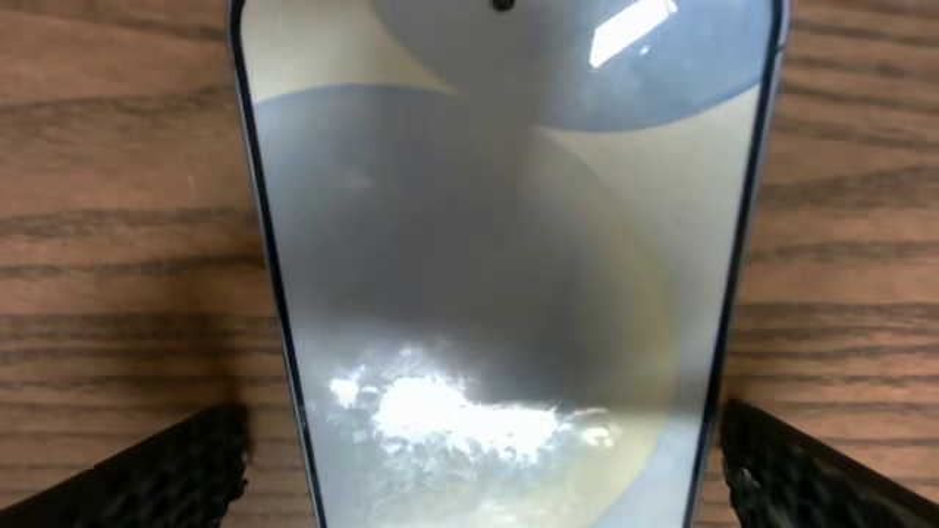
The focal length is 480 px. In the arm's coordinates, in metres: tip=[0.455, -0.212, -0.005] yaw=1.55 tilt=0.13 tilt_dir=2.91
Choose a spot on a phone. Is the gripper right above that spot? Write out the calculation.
Phone: at (506, 145)
Where the gripper would land: (466, 431)
Offset right in the picture ≈ 0.006 m
Offset up in the picture ≈ 0.056 m
Picture right, in the arm's axes = (cos(yaw), sin(yaw)) = (cos(1.55), sin(1.55)) = (0.021, 1.000)
Picture up, in the arm's axes = (-sin(yaw), cos(yaw)) = (-1.000, 0.021)
Move = offset right × picture right + offset up × picture up = 0.006 × (0.021, 1.000) + 0.056 × (-1.000, 0.021) = (-0.056, 0.007) m
New position = tip + move = (0.455, -0.212) + (-0.056, 0.007) = (0.399, -0.205) m
Distance to move = √((-0.056)² + 0.007²) = 0.056 m
Lined up (within 0.02 m)? 0.056 ≥ 0.02, so no
